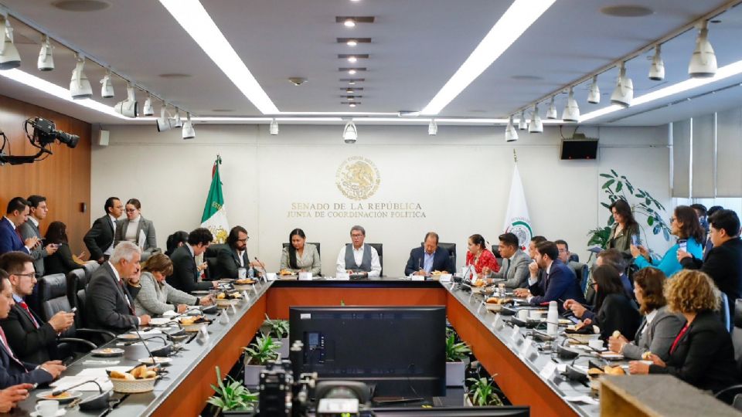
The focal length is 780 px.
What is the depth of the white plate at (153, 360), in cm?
383.0
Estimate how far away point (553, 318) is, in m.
4.723
